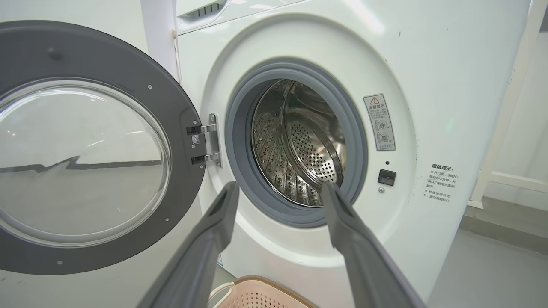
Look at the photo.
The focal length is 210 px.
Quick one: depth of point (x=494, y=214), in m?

0.822 meters

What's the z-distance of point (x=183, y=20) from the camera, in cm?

50.5 centimeters

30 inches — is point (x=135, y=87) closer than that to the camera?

yep

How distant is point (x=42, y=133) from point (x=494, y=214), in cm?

143.5 centimeters

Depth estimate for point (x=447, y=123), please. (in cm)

23.7 centimeters

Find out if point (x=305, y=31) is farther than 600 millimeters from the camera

nope

